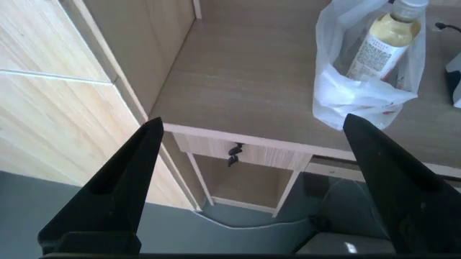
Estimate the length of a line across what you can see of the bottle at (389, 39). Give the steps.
Physical size ≈ 6.4 cm
Endpoints: (371, 26), (405, 51)
Size in the image = √((405 - 371)² + (51 - 26)²) = 42 px
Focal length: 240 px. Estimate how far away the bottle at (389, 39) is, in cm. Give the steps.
Distance from the camera = focal length × physical size / size in the image = 240 × 6.4 / 42 = 36.6 cm
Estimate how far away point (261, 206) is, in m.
0.961
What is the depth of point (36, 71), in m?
0.364
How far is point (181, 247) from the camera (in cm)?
99.7
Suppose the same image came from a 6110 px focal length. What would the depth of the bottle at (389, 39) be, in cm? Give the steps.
Distance from the camera = focal length × physical size / size in the image = 6110 × 6.4 / 42 = 931.0 cm
